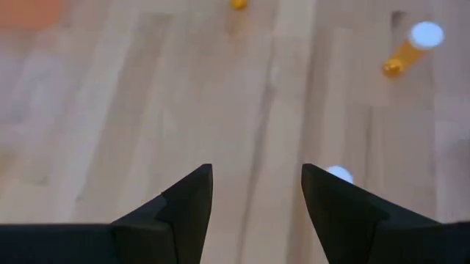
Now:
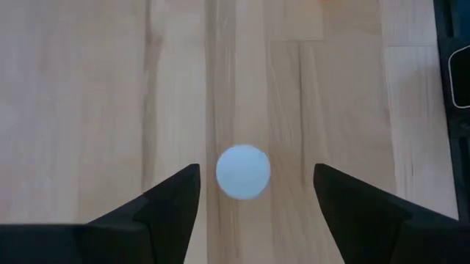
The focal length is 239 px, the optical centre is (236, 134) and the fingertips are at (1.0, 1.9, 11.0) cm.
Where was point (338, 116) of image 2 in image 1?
[393, 166]
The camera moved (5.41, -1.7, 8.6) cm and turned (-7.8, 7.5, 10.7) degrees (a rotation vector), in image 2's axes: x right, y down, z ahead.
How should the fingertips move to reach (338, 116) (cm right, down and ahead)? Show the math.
Match in image 1: (393, 166)
Lens distortion: small, but the point shifts too little to triangulate reliably
Estimated depth ≈ 17.8 cm
Right of the camera = (x - centre x) * depth / focal length = (338 - 236) * 17.8 / 239 = 7.6 cm
Down from the camera = (y - centre y) * depth / focal length = (116 - 134) * 17.8 / 239 = -1.3 cm
From the fingertips = (right, down, depth) - fingertips = (7.6, -1.3, 17.8) - (1.0, 1.9, 11.0) = (6.6, -3.2, 6.8) cm
Between the fingers? no
